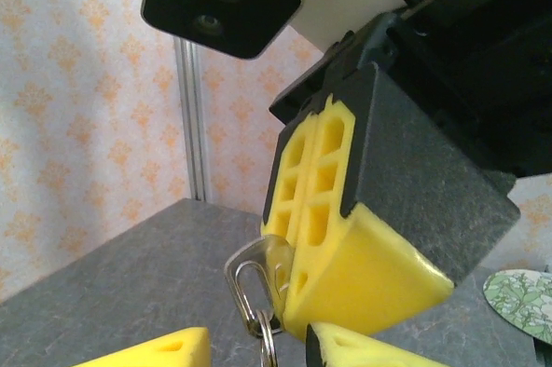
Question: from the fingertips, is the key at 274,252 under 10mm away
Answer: no

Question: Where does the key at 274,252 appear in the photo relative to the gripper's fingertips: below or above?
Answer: above

